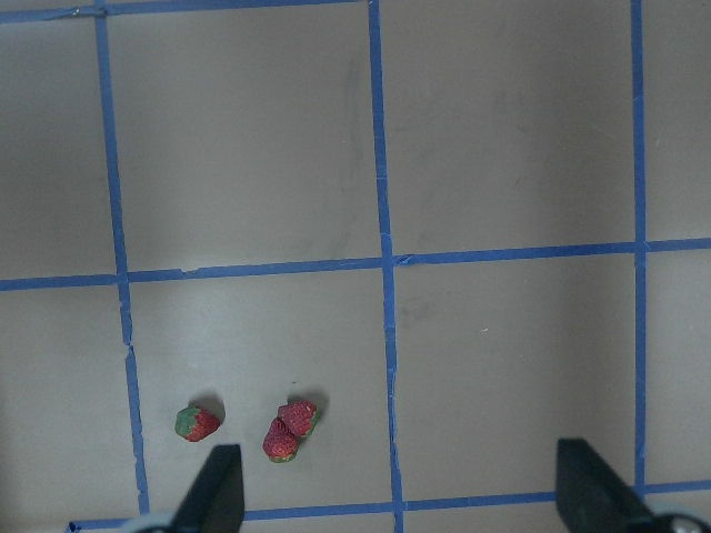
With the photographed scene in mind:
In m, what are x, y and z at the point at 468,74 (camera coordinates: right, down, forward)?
(0.100, -0.174, 0.464)

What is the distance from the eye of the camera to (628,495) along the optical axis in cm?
11.3

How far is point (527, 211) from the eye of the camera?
477mm

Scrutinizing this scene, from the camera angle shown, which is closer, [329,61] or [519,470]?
[329,61]

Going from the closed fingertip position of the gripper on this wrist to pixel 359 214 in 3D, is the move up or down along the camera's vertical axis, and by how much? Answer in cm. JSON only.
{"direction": "up", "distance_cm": 10.7}

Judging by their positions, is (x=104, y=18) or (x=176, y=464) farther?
(x=176, y=464)

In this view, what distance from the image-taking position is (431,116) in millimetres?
467

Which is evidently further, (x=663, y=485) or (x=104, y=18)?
(x=663, y=485)

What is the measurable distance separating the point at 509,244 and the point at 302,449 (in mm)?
275

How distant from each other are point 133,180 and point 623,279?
462 millimetres

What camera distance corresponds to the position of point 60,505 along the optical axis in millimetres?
492

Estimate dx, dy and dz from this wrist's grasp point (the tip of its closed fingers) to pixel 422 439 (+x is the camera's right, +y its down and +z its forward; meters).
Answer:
(0.051, 0.106, 0.334)

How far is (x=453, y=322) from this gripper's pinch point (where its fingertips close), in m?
0.334

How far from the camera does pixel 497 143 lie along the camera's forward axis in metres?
0.470

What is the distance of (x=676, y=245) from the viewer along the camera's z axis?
48.1 centimetres

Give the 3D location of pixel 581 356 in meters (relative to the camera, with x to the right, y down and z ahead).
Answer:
(0.213, 0.084, 0.490)

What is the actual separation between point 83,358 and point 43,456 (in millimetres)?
105

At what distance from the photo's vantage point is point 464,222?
1.564 feet

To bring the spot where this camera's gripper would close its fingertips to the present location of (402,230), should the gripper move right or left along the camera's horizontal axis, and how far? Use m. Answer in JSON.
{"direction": "right", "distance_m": 0.030}

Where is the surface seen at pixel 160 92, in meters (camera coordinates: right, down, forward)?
(-0.176, -0.157, 0.461)

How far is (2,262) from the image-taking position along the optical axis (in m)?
0.472

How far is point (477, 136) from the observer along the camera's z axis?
1.541ft

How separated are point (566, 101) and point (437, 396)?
0.298 m

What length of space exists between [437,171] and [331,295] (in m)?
0.150

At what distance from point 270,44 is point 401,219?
0.639 feet
